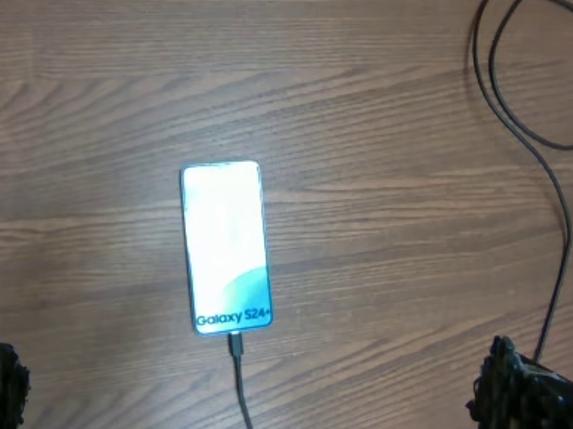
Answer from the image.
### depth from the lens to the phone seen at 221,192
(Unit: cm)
around 45.6 cm

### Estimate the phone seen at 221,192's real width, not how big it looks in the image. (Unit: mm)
around 73 mm

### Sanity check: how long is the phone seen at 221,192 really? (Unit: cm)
around 15.5 cm

